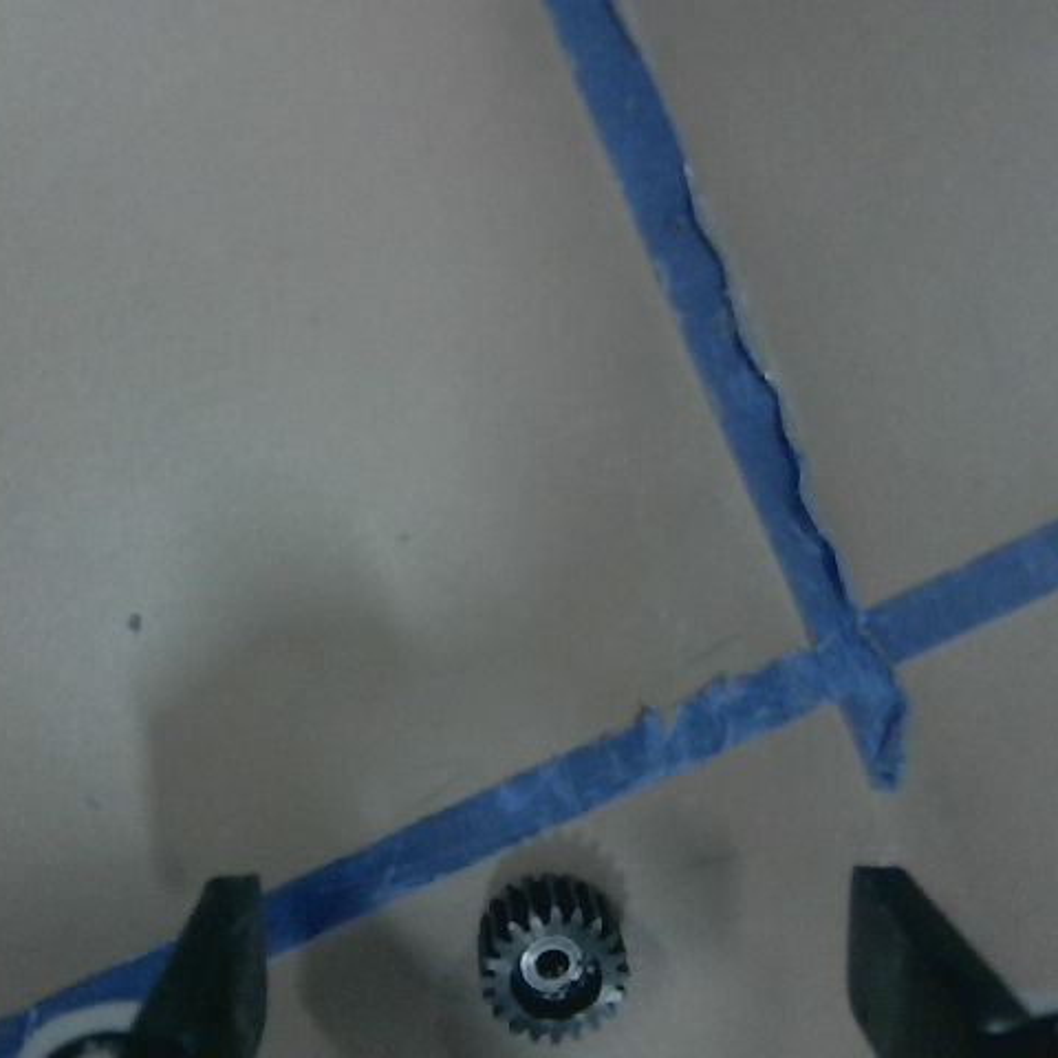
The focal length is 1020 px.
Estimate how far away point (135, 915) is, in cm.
15.6
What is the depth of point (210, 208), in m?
0.141
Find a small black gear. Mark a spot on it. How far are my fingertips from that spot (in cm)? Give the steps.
Where the fingertips would meet: at (550, 899), depth ≈ 16.0 cm
Small black gear: at (556, 968), depth ≈ 15.4 cm
Forward = object depth − fingertip depth = 15.4 − 16.0 = -0.6 cm
Right of the fingertips ≈ 0.0 cm
Down from the fingertips ≈ 0.8 cm
Distance = √(forward² + right² + down²) = √((-0.6)² + 0.0² + 0.8²) = 1.0 cm
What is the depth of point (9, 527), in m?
0.147
